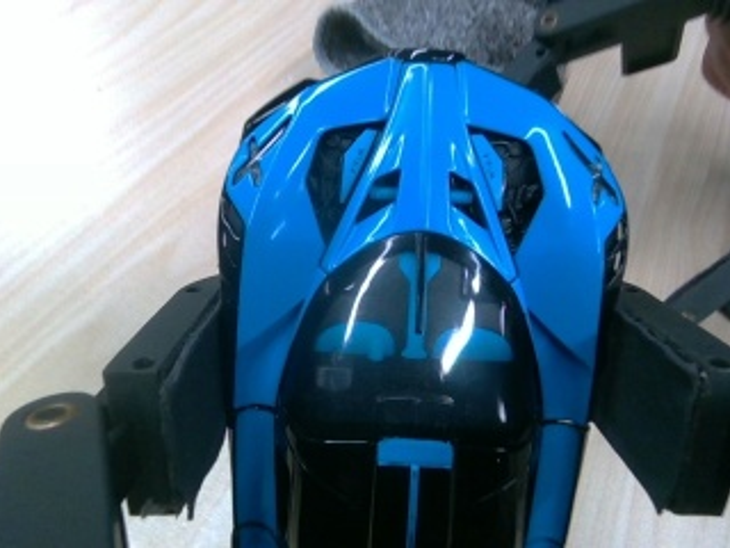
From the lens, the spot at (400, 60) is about 7.9 cm away.
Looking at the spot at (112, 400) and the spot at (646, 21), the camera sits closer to the spot at (112, 400).
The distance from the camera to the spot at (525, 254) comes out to 7.4 cm.
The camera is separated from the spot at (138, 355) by 6.8 cm.
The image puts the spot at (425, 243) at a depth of 7.3 cm.
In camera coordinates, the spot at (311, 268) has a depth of 7.5 cm.
